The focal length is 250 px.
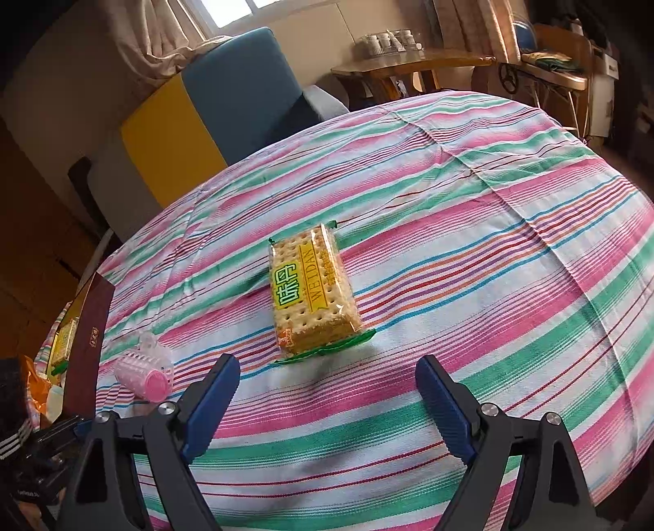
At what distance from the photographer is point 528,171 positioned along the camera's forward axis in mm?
158

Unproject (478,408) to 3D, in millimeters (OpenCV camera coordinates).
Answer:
(52, 41, 67)

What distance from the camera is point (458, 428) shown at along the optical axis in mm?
64

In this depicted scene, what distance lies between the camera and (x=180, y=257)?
0.927 ft

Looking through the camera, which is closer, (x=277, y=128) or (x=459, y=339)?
(x=459, y=339)

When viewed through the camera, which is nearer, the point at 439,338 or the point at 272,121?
the point at 439,338

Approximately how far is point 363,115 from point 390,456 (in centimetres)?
42.5

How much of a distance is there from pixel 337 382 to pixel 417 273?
0.081m

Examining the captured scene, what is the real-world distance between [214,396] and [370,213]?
0.172 m

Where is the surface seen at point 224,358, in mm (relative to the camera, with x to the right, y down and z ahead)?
(-47, 33, 106)

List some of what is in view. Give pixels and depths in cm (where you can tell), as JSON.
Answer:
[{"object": "roller", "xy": [143, 370], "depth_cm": 15.3}, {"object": "wooden side table", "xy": [413, 65]}, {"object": "dark red box", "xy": [92, 335]}]

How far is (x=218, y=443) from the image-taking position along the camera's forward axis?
0.418 ft

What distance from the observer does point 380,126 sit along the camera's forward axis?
28.7 centimetres

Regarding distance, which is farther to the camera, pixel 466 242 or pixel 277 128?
pixel 277 128

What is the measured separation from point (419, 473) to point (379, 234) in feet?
0.511

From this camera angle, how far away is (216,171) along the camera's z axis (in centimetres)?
84.6

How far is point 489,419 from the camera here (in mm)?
61

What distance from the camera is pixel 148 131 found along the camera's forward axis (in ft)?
2.225
